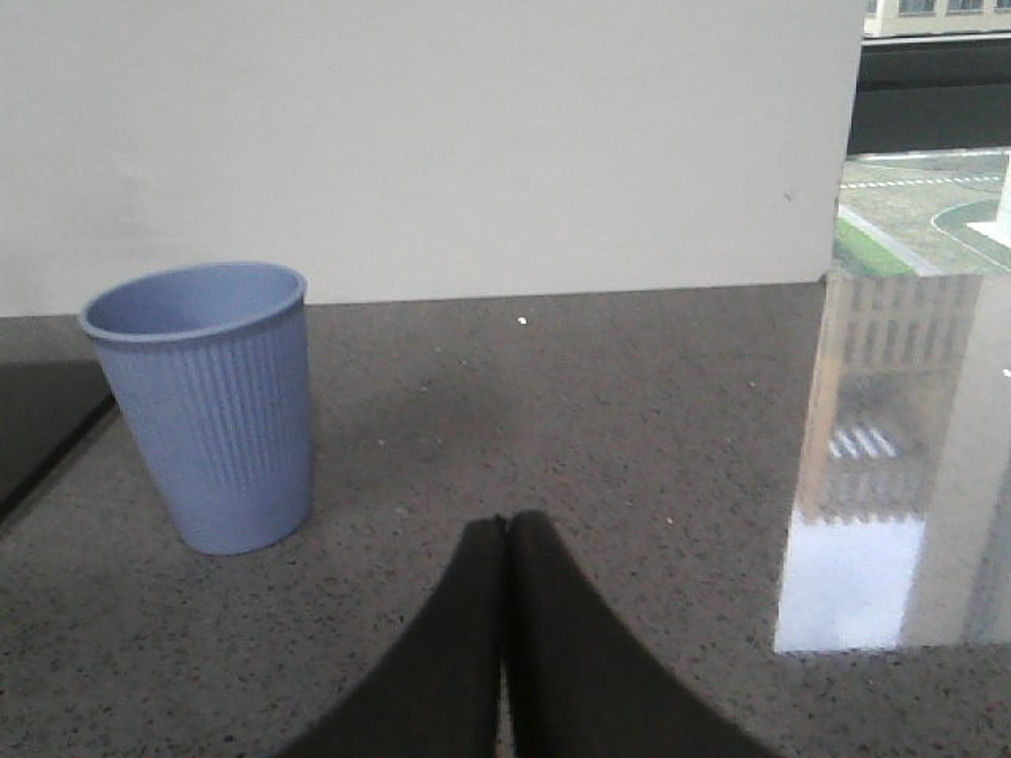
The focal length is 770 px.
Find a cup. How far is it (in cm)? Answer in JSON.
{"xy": [201, 351], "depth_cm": 26.8}
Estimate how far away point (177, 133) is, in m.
0.54
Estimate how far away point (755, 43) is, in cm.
51.9
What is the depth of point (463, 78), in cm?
52.6
